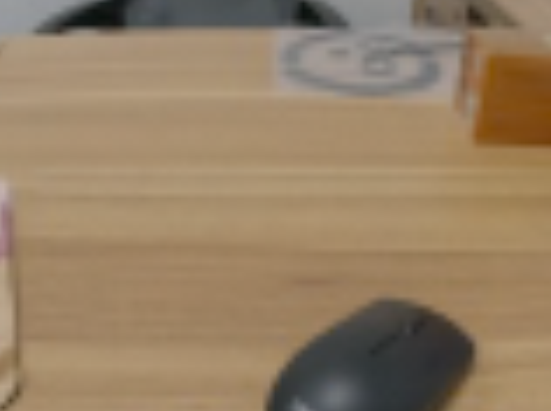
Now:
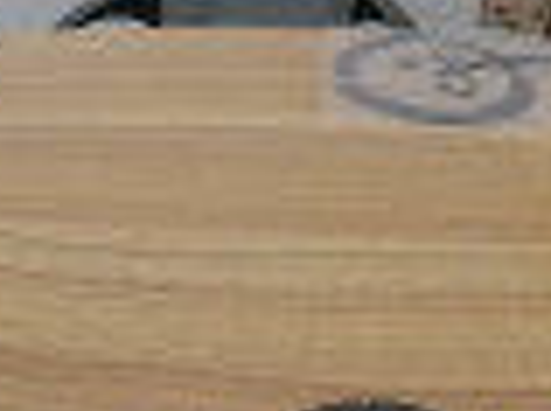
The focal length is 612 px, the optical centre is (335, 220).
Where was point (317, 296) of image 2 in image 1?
[276, 200]
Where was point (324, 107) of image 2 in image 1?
[274, 85]
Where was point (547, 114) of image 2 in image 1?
[447, 85]
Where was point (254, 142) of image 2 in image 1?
[224, 110]
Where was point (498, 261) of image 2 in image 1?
[404, 178]
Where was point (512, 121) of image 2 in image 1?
[421, 91]
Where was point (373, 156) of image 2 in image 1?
[313, 116]
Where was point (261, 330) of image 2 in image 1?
[239, 220]
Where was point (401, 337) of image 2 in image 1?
[334, 222]
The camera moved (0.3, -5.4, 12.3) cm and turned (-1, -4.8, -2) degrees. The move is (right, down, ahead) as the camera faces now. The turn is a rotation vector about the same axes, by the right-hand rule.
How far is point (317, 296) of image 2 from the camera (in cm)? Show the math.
Same point in image 1: (276, 200)
Lens distortion: small
Corrected for the turn = (276, 200) rotated by (1, 4.8, 2) degrees = (328, 188)
Disparity in y = 188 - 296 = -108 px
Pixels from centre = 188 - 220 = -32 px
Depth = (focal length * move down - pixels from centre * move ahead) / disparity = (612 * (-5.4) - (-32) * 12.3) / (-108) = (-3304.8 - (-393.6)) / (-108) = -2911.2 / (-108) = 27.0 cm
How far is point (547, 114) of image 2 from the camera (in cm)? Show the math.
Same point in image 1: (447, 85)
Lens distortion: too large to triangulate
Estimated depth: about 42.2 cm
